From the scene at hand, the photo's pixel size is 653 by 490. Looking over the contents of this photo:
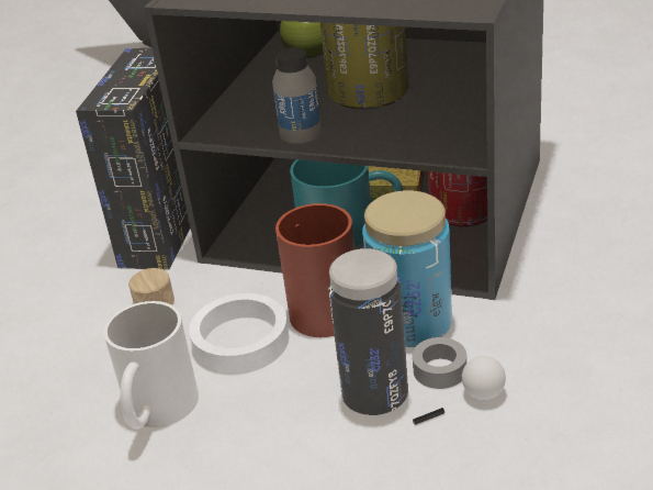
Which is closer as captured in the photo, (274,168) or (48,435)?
(48,435)

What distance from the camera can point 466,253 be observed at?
109.9 centimetres

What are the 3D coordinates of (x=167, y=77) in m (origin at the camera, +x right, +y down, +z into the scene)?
(-0.159, -0.167, 1.019)

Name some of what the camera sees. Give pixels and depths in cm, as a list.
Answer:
- jar [369, 331]: 85.6 cm

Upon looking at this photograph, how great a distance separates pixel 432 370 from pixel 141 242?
1.235 feet

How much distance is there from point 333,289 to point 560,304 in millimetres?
282

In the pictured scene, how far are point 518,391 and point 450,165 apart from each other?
22.2cm

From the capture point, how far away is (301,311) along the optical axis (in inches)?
39.62

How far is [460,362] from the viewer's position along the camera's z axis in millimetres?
939

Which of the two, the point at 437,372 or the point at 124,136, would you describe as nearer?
the point at 437,372

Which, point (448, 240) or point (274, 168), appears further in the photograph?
point (274, 168)

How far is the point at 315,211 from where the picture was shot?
1.016m

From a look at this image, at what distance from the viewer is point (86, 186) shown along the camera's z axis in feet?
4.303

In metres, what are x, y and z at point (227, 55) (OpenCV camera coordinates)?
(-0.111, -0.213, 1.144)

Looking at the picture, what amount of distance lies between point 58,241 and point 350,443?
49.7 centimetres

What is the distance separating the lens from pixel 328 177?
1.167m

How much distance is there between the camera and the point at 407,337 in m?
0.977

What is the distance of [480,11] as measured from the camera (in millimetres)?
891
